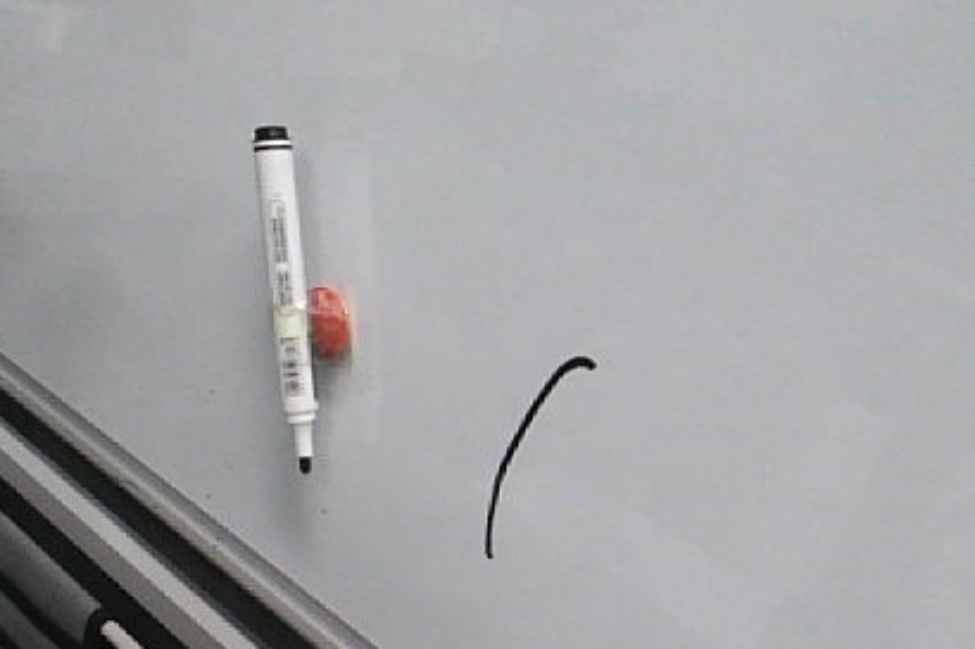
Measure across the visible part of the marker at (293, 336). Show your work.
Physical size ≈ 13.3 cm
Endpoints: (270, 126), (308, 471)
Size in pixels = sqrt((308 - 270)^2 + (471 - 126)^2) = 347 px
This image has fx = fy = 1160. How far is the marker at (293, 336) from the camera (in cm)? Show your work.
Depth = focal length * physical size / size in pixels = 1160 * 13.3 / 347 = 44.5 cm
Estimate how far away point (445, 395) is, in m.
0.431
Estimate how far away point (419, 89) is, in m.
0.417
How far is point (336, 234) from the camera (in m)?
0.459
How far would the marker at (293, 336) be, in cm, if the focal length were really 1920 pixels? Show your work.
Depth = focal length * physical size / size in pixels = 1920 * 13.3 / 347 = 73.6 cm
